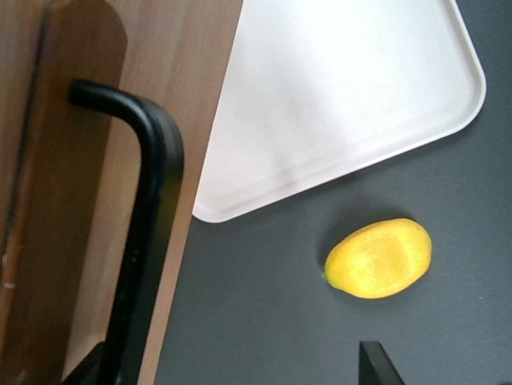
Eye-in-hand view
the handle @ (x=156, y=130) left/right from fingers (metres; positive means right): -0.016
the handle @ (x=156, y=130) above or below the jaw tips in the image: above
